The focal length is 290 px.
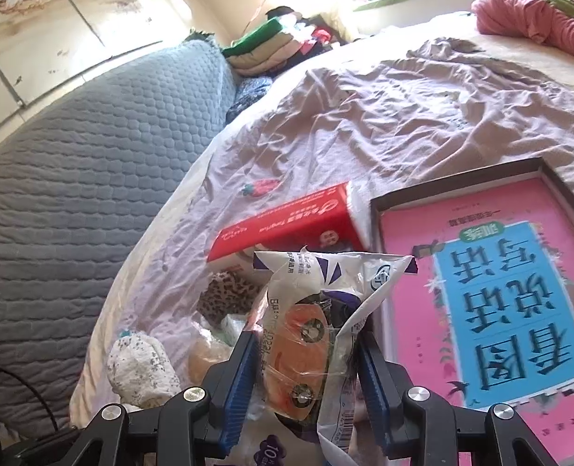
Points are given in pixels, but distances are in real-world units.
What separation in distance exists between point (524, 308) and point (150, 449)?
26.0 cm

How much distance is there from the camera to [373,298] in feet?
0.340

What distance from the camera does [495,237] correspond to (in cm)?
23.1

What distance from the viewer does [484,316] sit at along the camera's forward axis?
0.189 m

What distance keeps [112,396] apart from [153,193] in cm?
66.6

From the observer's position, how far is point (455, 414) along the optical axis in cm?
5.7

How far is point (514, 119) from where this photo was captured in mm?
328

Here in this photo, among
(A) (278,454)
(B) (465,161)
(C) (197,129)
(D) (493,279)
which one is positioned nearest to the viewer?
(A) (278,454)

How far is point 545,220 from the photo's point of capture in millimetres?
206

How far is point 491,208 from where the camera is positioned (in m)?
0.253

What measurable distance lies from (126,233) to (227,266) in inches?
22.72

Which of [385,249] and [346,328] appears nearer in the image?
[346,328]

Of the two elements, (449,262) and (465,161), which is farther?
(465,161)

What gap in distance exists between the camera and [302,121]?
65.9 centimetres

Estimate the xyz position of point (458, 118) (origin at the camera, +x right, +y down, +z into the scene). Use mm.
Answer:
(297, -215, 420)

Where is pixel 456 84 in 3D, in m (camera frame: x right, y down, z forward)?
(0.357, -0.339, 0.492)

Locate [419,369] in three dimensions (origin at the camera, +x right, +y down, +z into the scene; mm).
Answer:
(104, 106, 191)

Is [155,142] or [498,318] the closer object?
[498,318]

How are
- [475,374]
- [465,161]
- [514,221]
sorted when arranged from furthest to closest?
[465,161] > [514,221] > [475,374]

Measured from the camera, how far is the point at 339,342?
96 mm

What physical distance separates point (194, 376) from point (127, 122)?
0.959 metres

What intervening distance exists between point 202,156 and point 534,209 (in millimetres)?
1028

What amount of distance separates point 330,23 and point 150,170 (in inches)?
83.27
